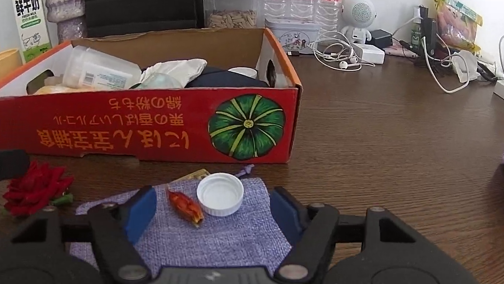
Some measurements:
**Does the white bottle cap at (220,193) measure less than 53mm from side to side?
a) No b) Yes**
b) Yes

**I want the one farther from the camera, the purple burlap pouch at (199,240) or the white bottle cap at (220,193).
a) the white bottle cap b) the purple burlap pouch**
a) the white bottle cap

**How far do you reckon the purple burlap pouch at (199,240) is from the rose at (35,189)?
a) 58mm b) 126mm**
b) 126mm

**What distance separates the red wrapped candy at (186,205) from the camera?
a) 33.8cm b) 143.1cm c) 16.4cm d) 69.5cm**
c) 16.4cm

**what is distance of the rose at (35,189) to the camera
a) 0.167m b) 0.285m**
a) 0.167m

